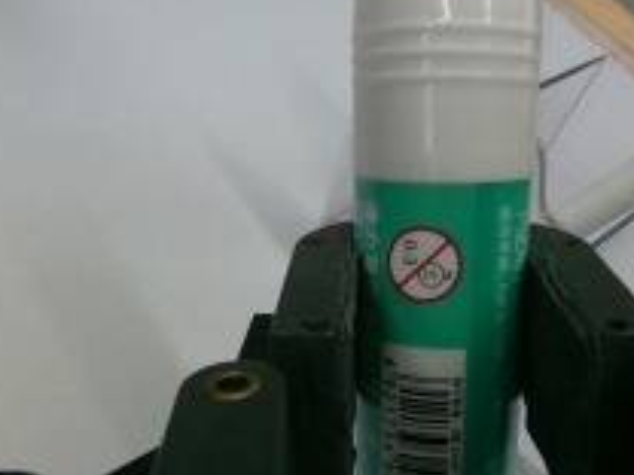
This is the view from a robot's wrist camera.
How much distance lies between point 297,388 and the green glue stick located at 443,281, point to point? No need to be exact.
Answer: 2 centimetres.
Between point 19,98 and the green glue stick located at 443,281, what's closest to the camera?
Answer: The green glue stick located at 443,281.
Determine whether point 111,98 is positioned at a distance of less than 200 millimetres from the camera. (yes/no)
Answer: No.
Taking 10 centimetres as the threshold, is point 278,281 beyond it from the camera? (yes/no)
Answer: Yes.
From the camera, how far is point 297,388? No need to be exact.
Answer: 7 centimetres.
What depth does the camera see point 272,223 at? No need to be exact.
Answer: 25 centimetres.
